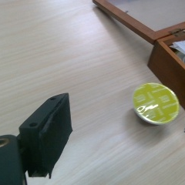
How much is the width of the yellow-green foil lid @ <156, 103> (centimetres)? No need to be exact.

5

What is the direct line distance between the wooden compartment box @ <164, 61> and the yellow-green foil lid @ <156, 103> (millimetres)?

67

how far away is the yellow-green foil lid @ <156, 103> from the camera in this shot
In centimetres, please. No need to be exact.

19

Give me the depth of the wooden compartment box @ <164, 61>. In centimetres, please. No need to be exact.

22

